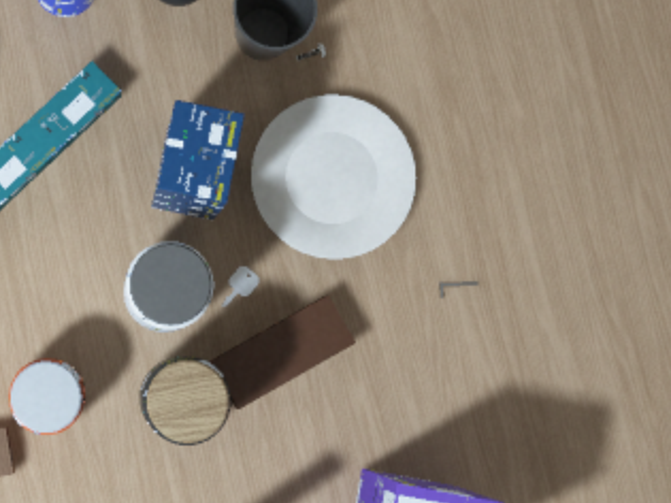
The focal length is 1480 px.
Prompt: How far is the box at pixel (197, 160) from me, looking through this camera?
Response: It's roughly 1.36 meters from the lens.

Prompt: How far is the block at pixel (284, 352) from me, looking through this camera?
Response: It's roughly 1.50 meters from the lens.

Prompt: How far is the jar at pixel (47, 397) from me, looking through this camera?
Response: It's roughly 1.40 meters from the lens.

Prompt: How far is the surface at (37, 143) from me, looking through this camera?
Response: It's roughly 1.47 meters from the lens.

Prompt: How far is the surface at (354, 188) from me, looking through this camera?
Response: It's roughly 1.55 meters from the lens.

